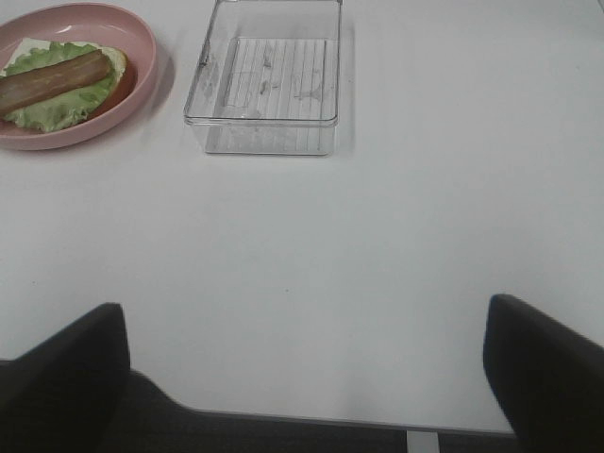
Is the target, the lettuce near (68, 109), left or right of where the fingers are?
left
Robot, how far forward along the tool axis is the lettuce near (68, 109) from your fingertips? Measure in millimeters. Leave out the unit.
348
